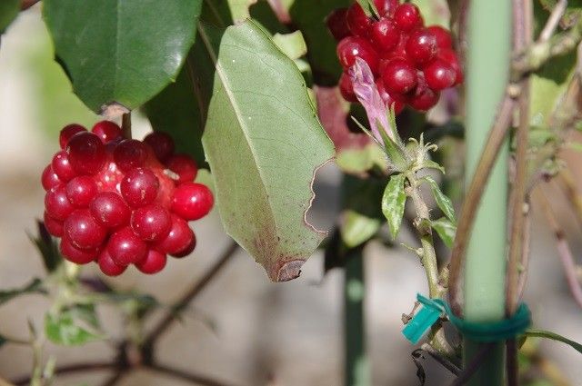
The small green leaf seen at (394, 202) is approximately 0.4 centimetres in width.
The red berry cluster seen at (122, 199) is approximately 3.2 centimetres in width.
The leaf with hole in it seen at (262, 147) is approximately 2.4 centimetres in width.
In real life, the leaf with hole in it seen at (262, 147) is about 5.1 centimetres long.
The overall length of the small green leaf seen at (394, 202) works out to 1.2 centimetres.
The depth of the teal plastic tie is 24.3 centimetres.
